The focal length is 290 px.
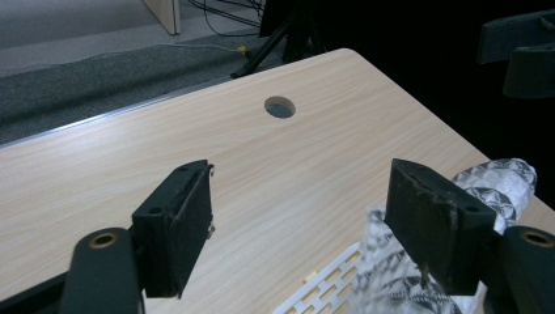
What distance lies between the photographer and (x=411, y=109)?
50.0 centimetres

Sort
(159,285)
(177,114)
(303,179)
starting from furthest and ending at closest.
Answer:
(177,114) → (303,179) → (159,285)

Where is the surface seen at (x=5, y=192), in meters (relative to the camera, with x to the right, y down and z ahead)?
(-0.276, 0.036, 0.286)

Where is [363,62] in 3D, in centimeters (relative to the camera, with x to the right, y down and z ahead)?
(17.0, -18.9, 56.3)

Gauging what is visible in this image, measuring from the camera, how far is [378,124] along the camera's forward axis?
45.8 cm

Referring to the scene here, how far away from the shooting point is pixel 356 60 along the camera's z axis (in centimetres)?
56.3

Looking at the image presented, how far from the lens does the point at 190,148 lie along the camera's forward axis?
0.363 m

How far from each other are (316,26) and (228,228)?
128.9 centimetres

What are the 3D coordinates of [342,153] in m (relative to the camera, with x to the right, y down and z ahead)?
(0.092, -0.005, 0.406)

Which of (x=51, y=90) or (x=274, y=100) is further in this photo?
(x=51, y=90)

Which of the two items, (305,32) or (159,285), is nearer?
(159,285)

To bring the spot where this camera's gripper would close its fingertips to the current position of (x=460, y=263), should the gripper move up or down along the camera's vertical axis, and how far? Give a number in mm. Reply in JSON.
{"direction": "down", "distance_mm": 18}

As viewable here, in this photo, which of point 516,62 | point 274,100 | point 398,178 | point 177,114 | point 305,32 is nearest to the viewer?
point 398,178

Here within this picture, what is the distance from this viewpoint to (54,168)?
0.312m

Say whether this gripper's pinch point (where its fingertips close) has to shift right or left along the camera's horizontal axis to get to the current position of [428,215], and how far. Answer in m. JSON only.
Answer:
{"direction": "right", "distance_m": 0.031}

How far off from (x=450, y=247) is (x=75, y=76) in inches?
60.46

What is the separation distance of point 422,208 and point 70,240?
315mm

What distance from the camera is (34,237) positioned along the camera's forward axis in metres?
0.267

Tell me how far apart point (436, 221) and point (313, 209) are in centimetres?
27.5

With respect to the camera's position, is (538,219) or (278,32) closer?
(538,219)

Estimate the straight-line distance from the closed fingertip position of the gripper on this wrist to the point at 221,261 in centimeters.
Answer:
21.0

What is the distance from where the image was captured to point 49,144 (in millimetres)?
328

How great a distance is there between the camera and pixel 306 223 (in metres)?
0.330

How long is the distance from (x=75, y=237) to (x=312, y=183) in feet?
0.858

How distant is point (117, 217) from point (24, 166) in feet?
0.402

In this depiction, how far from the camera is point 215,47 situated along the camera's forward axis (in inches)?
61.23

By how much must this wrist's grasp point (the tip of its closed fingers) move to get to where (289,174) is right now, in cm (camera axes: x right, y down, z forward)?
(0.6, 1.5, 25.4)
